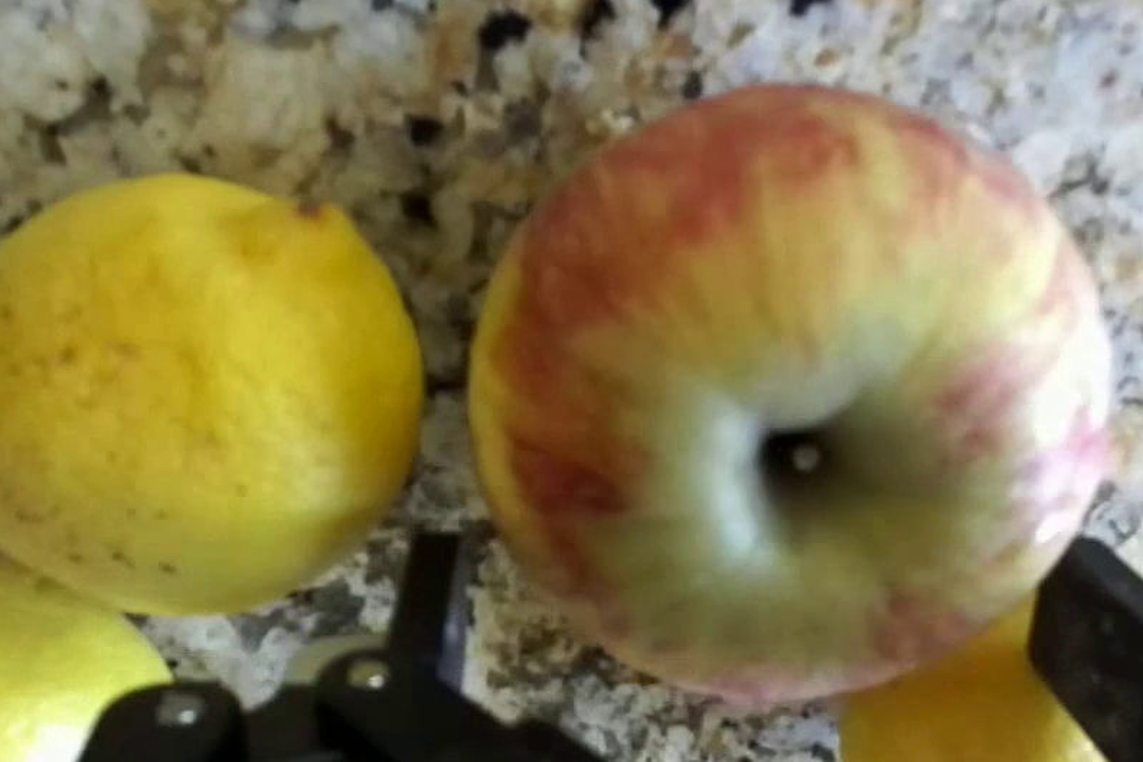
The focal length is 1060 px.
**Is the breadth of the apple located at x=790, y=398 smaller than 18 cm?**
yes

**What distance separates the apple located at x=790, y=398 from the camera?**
4.8 in

